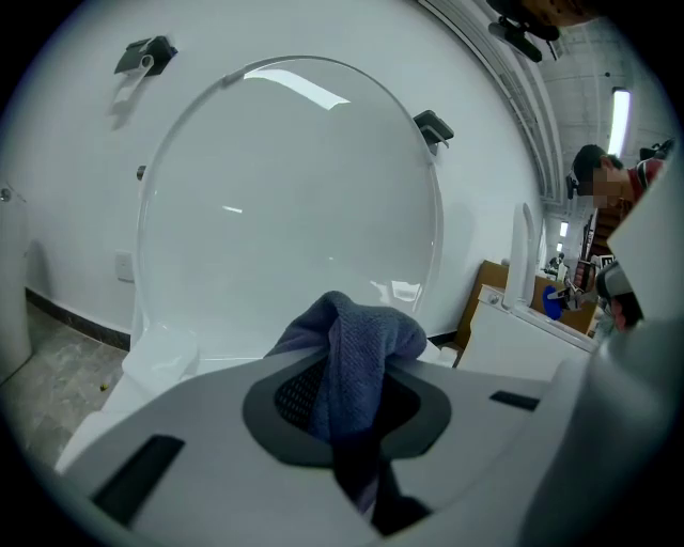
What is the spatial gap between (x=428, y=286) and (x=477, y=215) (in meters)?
0.978

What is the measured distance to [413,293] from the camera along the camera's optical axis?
20.4 cm

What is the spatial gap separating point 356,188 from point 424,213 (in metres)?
0.111

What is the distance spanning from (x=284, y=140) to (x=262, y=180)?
0.163ft

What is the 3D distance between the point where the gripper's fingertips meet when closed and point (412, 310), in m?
0.126

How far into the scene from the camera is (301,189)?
14.2 cm

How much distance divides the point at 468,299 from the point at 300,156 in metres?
1.307

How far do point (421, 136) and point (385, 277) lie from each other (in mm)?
245

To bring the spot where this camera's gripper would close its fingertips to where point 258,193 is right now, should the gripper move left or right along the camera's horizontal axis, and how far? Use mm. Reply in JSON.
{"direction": "left", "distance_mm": 82}

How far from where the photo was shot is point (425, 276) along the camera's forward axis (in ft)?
0.694

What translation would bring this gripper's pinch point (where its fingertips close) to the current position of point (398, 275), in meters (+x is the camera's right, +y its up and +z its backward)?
(0.063, 0.048, -0.087)

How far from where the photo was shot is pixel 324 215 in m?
0.155

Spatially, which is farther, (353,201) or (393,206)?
(393,206)

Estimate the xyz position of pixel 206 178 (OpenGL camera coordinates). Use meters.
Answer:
(-0.118, 0.081, -0.105)

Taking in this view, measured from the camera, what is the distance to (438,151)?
0.570m

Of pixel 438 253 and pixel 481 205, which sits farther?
pixel 481 205

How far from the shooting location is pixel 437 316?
85.4 centimetres

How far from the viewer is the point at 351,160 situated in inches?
6.31

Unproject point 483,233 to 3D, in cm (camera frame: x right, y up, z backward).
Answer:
(95.0, 25.1, -86.3)

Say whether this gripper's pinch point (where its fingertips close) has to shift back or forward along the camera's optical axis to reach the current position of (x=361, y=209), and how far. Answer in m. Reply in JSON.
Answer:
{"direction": "forward", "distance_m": 0.061}

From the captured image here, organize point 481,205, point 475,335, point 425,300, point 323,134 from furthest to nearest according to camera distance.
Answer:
point 481,205 → point 475,335 → point 425,300 → point 323,134

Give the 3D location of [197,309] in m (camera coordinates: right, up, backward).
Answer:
(-0.123, -0.033, -0.109)

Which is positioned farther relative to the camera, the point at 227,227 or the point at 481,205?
the point at 481,205

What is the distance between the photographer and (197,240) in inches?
4.22

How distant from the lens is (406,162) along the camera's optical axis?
0.634 feet

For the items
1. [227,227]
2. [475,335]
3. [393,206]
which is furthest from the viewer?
[475,335]

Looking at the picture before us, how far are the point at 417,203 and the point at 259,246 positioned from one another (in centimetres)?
20.3
